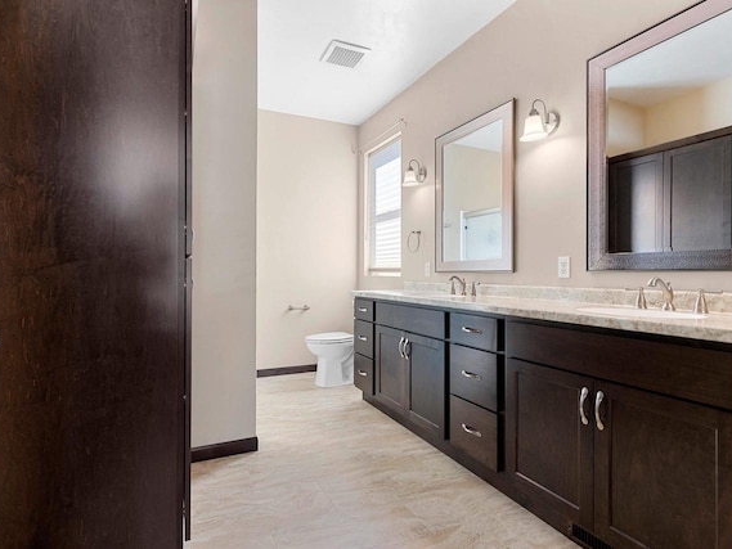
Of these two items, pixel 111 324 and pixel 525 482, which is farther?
pixel 525 482

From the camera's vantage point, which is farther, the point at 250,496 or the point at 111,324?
the point at 250,496

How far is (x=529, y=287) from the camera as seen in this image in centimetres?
240

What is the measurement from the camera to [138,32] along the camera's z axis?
3.60ft

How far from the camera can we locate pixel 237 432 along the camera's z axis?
7.60ft

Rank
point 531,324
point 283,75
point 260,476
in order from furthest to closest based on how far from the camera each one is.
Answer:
point 283,75
point 260,476
point 531,324

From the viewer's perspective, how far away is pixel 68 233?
1010 mm

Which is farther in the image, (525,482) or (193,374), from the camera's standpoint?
(193,374)

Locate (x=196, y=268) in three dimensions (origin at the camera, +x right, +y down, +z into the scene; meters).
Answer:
(-0.94, -0.04, 2.23)

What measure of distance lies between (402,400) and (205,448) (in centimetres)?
120

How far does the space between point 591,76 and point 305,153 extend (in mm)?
2844

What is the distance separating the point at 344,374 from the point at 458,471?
178cm

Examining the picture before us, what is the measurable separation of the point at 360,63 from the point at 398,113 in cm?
71

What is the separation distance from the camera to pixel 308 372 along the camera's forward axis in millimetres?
4216

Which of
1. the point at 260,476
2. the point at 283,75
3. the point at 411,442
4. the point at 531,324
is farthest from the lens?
the point at 283,75

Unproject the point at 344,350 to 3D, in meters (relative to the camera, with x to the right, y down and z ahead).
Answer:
(-0.21, 0.70, 3.75)

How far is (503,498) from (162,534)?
1462mm

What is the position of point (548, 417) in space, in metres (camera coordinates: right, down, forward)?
(0.71, 0.56, 1.63)

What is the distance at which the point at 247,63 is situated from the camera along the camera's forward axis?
2320 millimetres

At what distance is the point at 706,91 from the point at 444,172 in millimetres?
1664

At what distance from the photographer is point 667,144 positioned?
179cm

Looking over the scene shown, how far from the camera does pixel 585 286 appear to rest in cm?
209

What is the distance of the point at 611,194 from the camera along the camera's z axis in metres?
1.98
